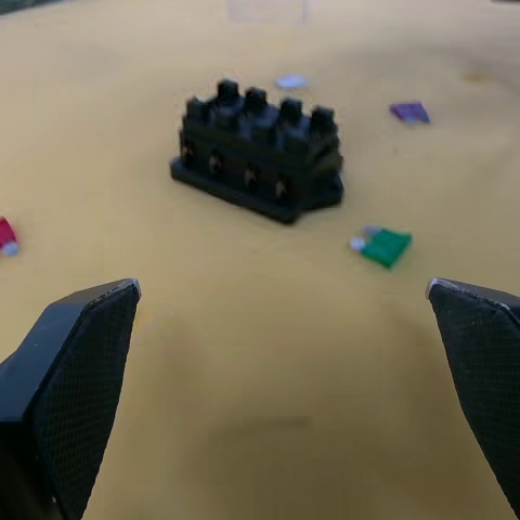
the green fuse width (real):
0.7 inches
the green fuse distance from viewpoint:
6.6 inches
